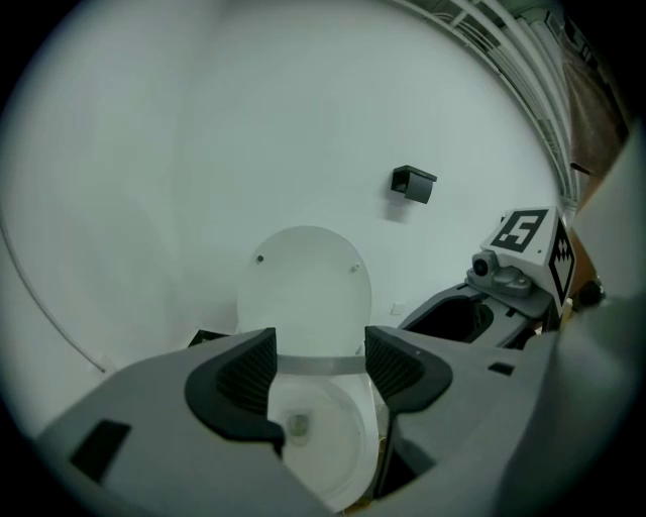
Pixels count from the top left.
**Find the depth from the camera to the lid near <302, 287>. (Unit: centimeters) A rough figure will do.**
39 centimeters

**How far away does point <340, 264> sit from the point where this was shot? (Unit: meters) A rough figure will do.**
0.39 meters

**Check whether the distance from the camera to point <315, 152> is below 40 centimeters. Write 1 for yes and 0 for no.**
0

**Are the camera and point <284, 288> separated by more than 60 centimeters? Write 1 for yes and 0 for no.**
0

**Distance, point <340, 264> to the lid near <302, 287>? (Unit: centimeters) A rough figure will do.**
12 centimeters

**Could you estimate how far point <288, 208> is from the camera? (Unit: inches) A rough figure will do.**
24 inches

